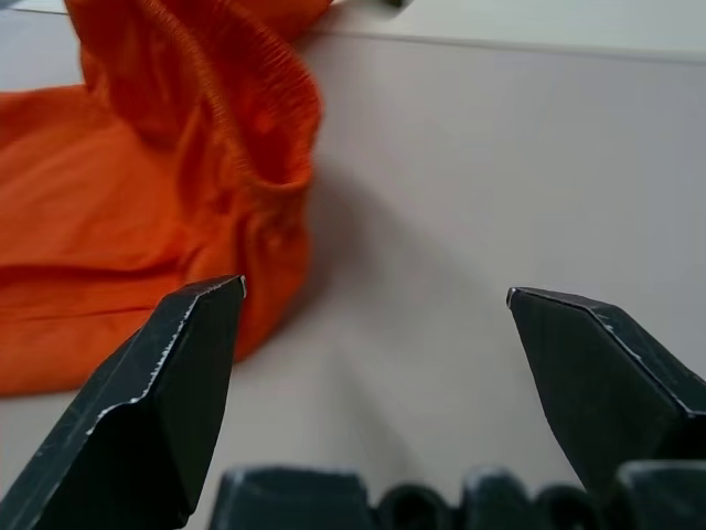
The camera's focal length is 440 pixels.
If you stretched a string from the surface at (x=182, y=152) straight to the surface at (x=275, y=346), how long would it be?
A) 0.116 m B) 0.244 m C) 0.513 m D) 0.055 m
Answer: A)
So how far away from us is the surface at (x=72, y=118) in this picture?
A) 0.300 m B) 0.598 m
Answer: A)
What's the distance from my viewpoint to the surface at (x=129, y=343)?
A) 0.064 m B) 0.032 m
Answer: A)
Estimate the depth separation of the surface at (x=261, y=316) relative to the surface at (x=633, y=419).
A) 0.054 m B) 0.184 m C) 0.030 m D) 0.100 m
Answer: D)
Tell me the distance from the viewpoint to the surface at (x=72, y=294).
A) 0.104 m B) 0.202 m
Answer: B)
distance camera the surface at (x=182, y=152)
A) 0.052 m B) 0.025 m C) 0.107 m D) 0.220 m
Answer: D)
